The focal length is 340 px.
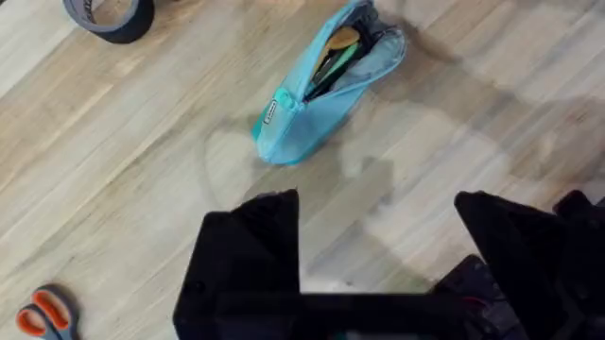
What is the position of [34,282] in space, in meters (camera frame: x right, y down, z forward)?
(-0.377, 0.156, 0.489)

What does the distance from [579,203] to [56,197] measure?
0.75m

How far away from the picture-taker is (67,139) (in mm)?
476

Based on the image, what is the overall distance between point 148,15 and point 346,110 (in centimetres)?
28.9

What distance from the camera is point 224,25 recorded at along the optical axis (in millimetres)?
472

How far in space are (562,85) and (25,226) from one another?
31.04 inches

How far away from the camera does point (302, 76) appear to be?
0.39 m

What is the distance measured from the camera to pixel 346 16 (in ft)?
1.29

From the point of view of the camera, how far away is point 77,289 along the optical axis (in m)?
0.49

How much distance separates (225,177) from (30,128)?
27.4 centimetres

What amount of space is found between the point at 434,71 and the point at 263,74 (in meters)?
0.24

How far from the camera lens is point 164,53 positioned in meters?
0.47

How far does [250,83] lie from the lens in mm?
479

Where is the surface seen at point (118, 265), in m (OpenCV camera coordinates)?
(-0.259, 0.132, 0.491)

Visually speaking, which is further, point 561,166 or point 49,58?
point 561,166

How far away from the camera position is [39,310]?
1.568ft

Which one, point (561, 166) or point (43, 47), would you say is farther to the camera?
point (561, 166)

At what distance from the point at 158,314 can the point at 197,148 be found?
9.75 inches

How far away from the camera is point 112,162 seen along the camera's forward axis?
0.48m

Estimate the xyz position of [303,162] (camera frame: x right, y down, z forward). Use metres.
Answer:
(0.006, -0.015, 0.489)
